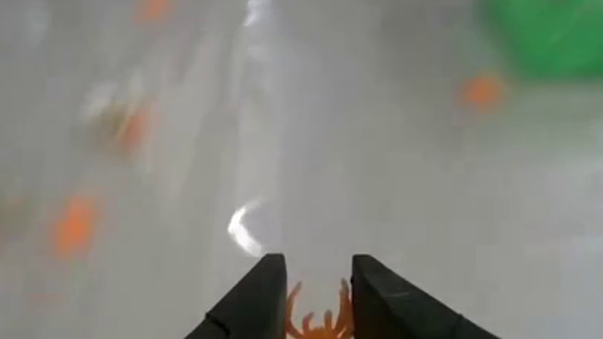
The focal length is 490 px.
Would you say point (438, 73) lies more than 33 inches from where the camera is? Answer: No
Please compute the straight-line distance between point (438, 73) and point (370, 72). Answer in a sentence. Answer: A string stretched from point (438, 73) to point (370, 72) would measure 1.8 inches.
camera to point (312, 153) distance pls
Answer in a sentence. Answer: Measured from the camera, point (312, 153) is 11.1 inches away.
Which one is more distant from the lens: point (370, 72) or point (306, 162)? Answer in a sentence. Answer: When point (370, 72) and point (306, 162) are compared by camera distance, the farther is point (370, 72).
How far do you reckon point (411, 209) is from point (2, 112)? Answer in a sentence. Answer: Point (411, 209) and point (2, 112) sit about 10.3 inches from each other.
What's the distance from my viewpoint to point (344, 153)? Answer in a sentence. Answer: The range from the camera to point (344, 153) is 11.1 inches.
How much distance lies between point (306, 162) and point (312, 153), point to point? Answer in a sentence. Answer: The Euclidean distance from point (306, 162) to point (312, 153) measures 0.3 inches.
